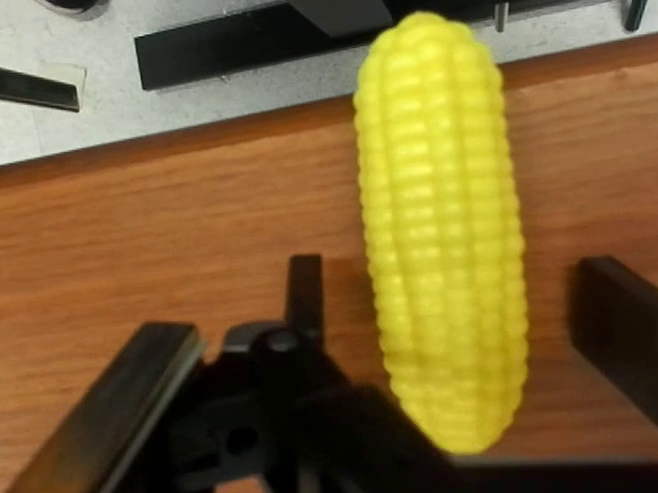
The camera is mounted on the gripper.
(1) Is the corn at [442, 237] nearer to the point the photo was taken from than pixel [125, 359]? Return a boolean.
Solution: False
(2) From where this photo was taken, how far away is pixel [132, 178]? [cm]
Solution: Approx. 18.8 cm.
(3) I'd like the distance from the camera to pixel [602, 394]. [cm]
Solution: Approx. 17.1 cm.
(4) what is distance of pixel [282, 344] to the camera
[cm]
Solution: Approx. 12.2 cm.
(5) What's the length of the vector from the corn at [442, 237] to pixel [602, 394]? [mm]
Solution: Approx. 60 mm.
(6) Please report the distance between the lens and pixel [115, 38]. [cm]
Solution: Approx. 96.2 cm.
